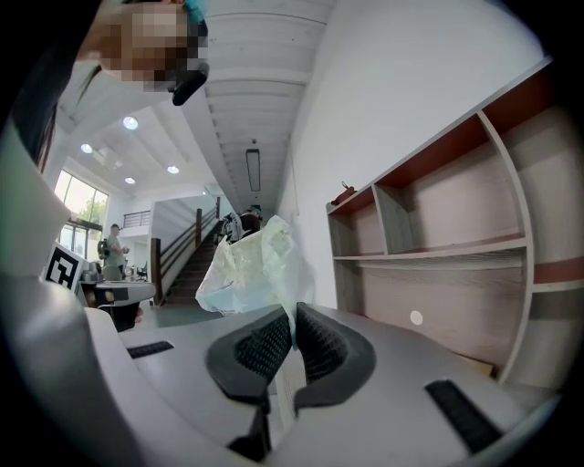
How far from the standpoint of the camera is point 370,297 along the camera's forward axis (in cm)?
56.8

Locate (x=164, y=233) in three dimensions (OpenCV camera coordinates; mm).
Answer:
(-3902, -1, 3284)

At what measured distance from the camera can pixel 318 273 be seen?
4.090 ft

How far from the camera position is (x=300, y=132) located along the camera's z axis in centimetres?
147.5

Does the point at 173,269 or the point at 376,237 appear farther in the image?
the point at 173,269

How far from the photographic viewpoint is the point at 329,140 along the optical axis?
838 millimetres

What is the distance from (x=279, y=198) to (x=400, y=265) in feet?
10.619

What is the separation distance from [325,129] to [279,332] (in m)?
1.198

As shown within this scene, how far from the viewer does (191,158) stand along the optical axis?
2.422 metres

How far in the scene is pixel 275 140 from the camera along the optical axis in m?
2.038

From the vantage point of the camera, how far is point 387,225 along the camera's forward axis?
344 millimetres

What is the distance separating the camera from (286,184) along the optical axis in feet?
8.324

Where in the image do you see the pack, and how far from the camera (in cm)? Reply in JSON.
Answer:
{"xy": [248, 269], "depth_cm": 12.3}

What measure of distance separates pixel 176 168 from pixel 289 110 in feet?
9.839

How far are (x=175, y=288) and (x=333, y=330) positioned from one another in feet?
17.492

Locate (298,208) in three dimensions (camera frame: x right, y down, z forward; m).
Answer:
(0.075, -0.339, 1.801)

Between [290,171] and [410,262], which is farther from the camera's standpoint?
[290,171]

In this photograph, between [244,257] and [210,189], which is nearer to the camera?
[244,257]
